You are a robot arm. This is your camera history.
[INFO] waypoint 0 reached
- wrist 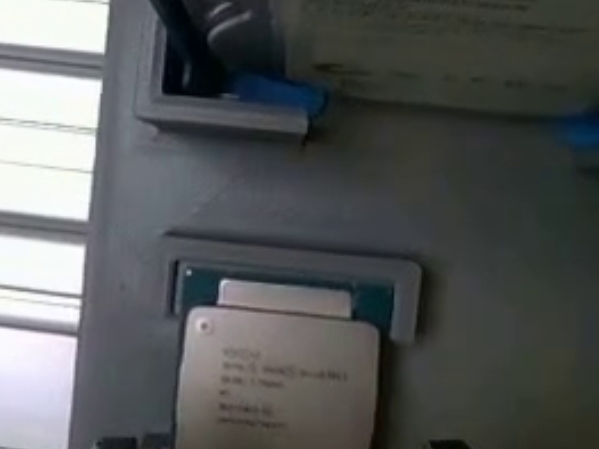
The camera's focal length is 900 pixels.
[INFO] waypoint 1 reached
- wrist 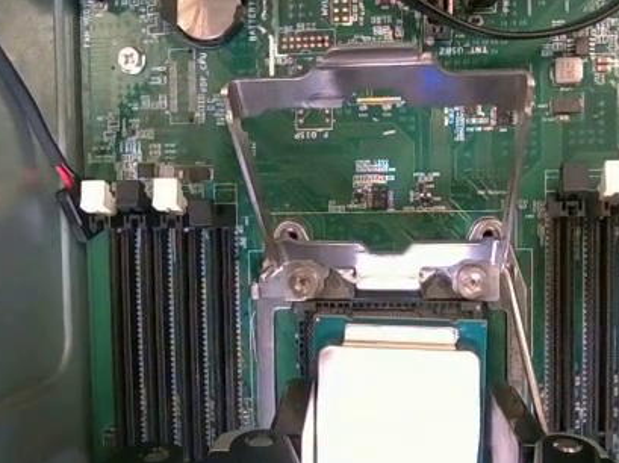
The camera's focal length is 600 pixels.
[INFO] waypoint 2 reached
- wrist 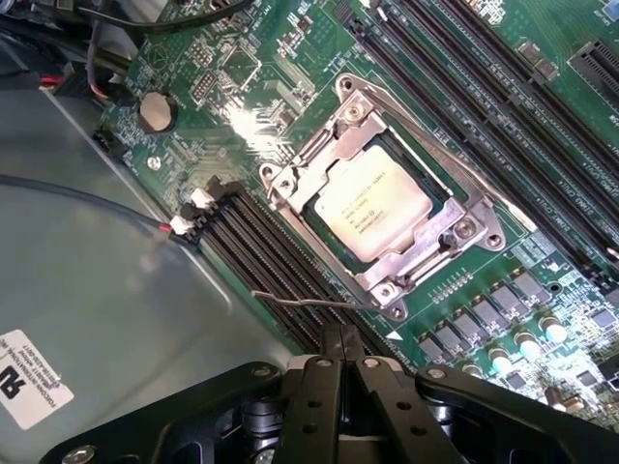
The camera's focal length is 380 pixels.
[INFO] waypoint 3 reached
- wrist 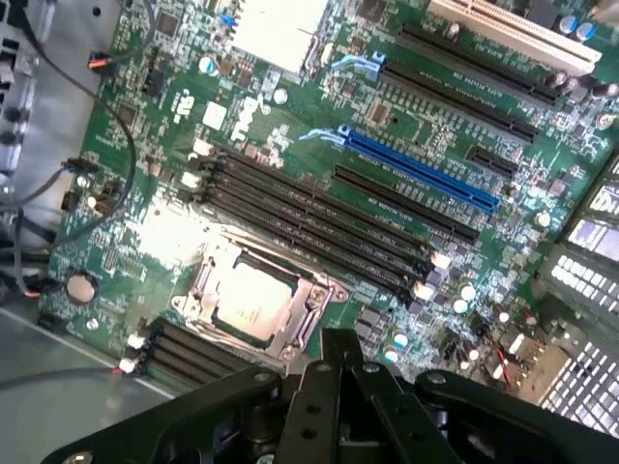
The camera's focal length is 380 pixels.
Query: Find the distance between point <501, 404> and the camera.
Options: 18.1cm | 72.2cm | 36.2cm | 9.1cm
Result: 9.1cm
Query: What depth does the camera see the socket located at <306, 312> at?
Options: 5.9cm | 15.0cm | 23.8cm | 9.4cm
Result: 23.8cm
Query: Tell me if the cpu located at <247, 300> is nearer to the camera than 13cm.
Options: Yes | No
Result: No
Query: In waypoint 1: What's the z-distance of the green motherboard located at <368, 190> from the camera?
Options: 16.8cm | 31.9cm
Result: 16.8cm
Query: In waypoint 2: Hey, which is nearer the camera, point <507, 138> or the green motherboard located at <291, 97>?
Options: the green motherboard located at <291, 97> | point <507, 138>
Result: point <507, 138>
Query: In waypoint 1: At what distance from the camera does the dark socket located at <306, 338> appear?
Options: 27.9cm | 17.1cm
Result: 17.1cm
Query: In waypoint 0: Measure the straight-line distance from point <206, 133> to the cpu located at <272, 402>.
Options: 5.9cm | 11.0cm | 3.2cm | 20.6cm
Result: 5.9cm
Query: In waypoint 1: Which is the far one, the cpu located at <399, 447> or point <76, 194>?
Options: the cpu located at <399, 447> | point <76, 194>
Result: point <76, 194>
